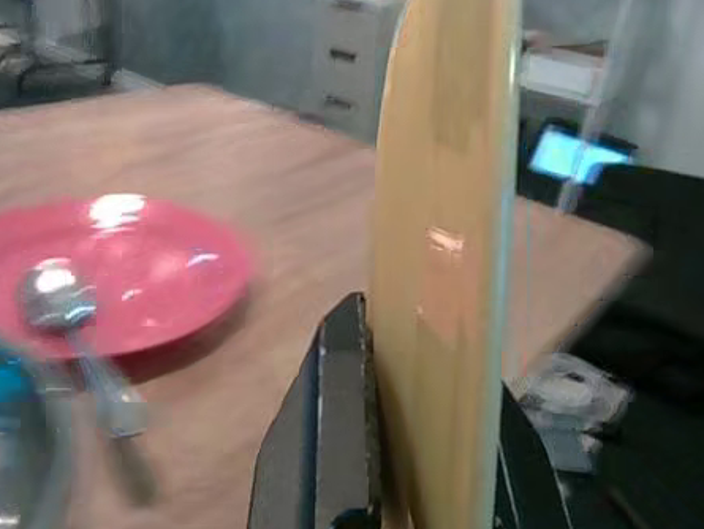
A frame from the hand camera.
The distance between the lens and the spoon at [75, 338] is 0.356m.
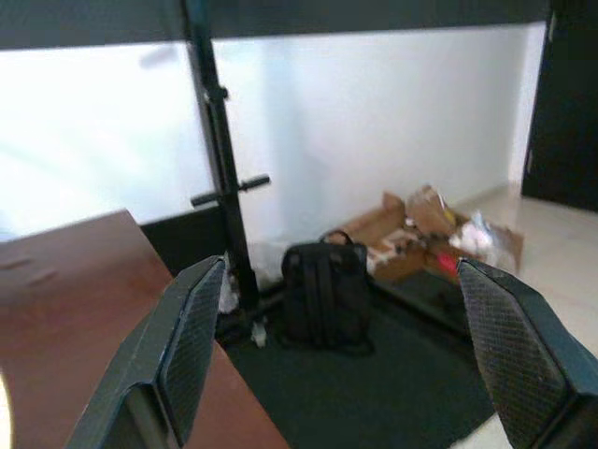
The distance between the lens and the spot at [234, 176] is 1.020m.
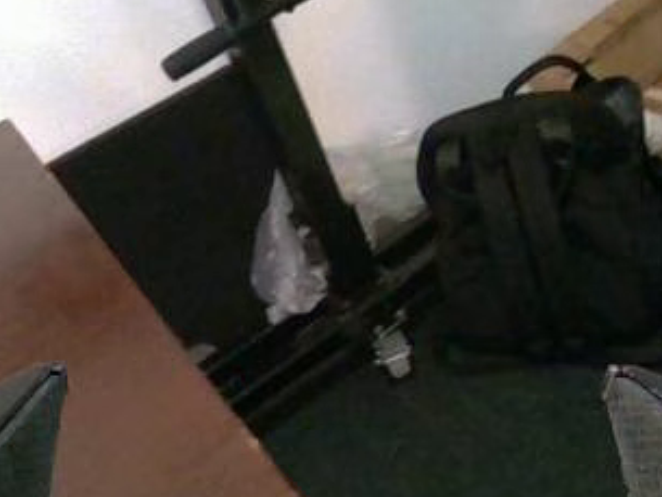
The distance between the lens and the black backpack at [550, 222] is 1.032m.
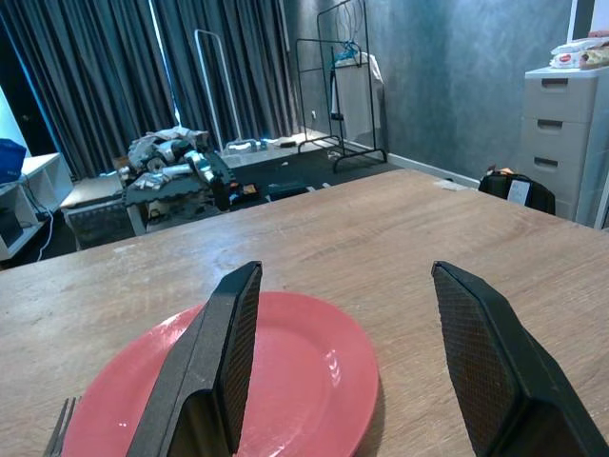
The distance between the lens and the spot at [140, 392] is 0.283m.
